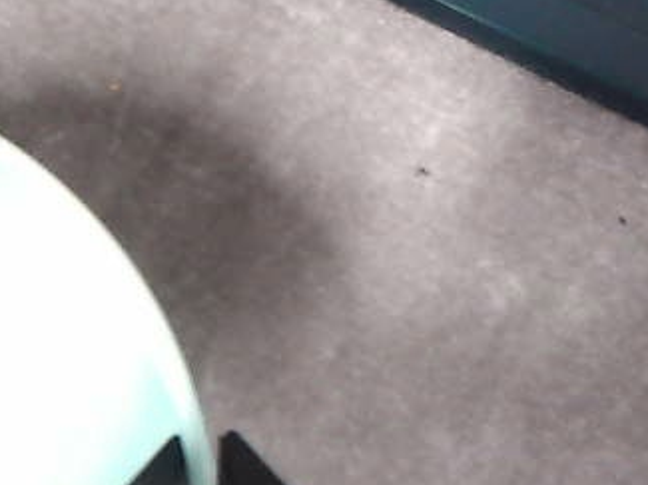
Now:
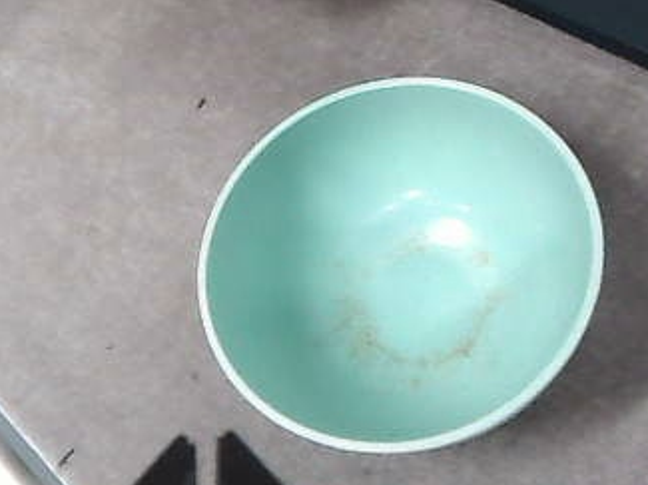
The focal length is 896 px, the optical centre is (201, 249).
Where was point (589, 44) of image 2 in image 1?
out of view
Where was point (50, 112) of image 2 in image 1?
out of view
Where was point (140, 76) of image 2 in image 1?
out of view
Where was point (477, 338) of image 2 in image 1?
out of view
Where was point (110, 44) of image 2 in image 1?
out of view
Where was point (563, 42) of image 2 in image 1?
out of view
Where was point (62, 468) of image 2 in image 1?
out of view
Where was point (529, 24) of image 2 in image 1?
out of view
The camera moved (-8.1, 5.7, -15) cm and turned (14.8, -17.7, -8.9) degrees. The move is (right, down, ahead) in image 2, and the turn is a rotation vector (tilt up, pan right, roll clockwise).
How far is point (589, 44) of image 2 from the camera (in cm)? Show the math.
Match in image 1: out of view, so can't triangulate
Depth ≈ 32.6 cm
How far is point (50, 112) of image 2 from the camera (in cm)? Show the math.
Match in image 1: out of view, so can't triangulate
Depth ≈ 42.0 cm
